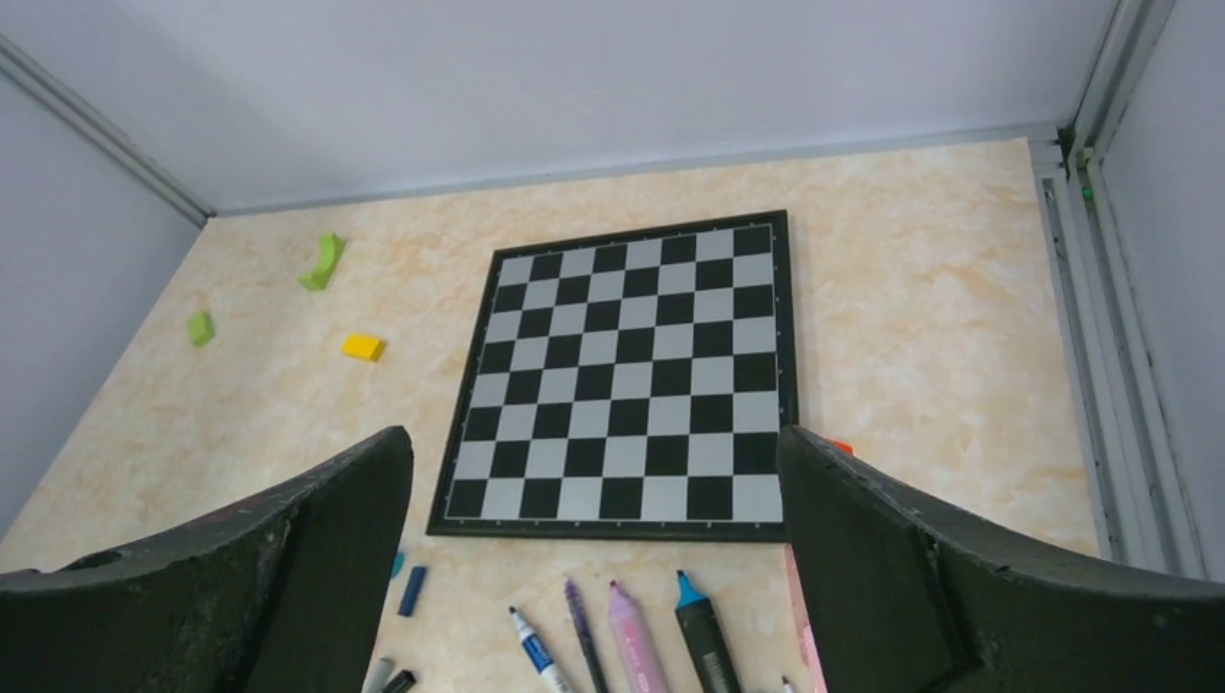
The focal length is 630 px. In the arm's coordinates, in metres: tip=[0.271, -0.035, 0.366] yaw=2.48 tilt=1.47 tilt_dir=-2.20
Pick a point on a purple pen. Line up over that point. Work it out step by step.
Purple pen: at (572, 588)
Where the gripper would land: (761, 656)
Offset right in the image ≈ -0.140 m
Offset up in the image ≈ 0.056 m
Image right, in the arm's axes = (cos(yaw), sin(yaw)) = (cos(2.48), sin(2.48)) = (-0.789, 0.614)
Image up, in the arm's axes = (-sin(yaw), cos(yaw)) = (-0.614, -0.789)
Move = offset right × image right + offset up × image up = -0.140 × (-0.789, 0.614) + 0.056 × (-0.614, -0.789) = (0.076, -0.130) m
Target = tip + move = (0.271, -0.035) + (0.076, -0.130) = (0.347, -0.165) m
Distance to move = √(0.076² + (-0.130)²) = 0.151 m
Lined up already (within 0.02 m)? 0.151 ≥ 0.02, so no
